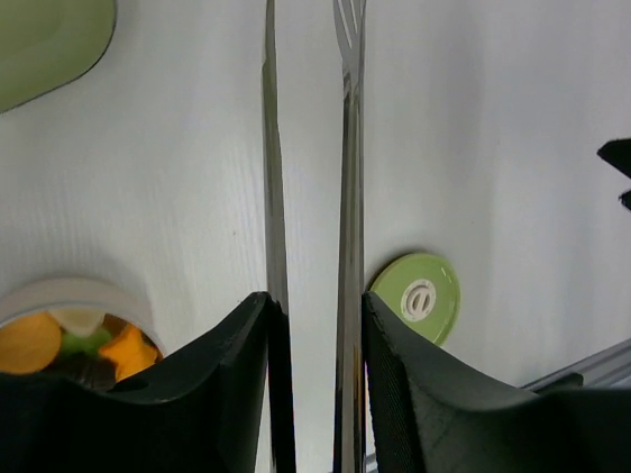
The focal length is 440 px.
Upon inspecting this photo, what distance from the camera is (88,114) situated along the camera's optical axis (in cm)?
27.2

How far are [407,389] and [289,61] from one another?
298mm

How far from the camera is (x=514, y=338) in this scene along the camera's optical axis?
1.737 ft

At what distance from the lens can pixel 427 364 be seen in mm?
88

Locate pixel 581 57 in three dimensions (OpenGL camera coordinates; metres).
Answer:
(0.291, 0.196, -0.484)

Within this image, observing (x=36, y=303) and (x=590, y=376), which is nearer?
(x=36, y=303)

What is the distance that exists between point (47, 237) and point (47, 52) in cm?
11.0

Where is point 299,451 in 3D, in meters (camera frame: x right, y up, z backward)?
(-0.015, -0.201, -0.405)

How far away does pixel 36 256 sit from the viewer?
273 millimetres

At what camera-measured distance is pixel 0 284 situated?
0.27 metres

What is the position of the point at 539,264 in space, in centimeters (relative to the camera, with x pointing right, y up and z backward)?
(26.7, -3.4, -52.3)

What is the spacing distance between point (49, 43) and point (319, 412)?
354 millimetres

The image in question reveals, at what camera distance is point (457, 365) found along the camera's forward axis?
8.8cm

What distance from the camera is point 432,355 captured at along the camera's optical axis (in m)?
0.09

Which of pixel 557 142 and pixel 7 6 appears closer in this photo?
pixel 7 6

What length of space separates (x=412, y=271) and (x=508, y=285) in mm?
159

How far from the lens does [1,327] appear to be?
0.24 metres

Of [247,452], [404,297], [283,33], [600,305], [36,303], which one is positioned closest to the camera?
[247,452]

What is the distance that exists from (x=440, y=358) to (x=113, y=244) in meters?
0.26

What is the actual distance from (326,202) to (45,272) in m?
0.21

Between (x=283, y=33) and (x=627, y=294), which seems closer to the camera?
(x=283, y=33)

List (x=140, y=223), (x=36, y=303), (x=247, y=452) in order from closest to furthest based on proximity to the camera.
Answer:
(x=247, y=452) → (x=36, y=303) → (x=140, y=223)

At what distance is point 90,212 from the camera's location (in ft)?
0.93
